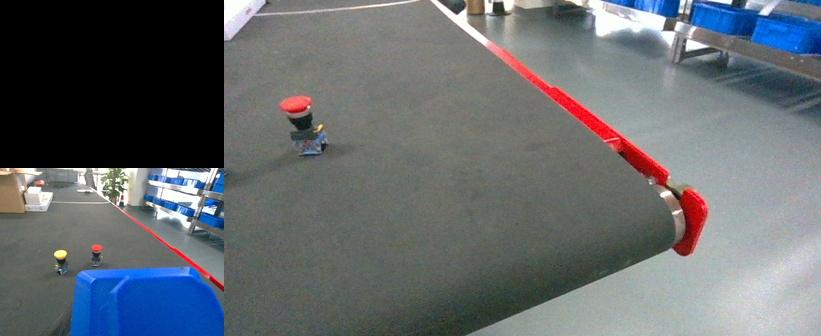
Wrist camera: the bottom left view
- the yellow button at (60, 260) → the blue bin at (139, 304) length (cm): 46
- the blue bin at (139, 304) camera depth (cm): 6
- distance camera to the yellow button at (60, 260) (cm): 48
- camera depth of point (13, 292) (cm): 42
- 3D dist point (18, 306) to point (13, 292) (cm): 6
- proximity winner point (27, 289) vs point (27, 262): point (27, 289)
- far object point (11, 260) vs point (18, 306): point (11, 260)
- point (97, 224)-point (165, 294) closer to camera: point (165, 294)
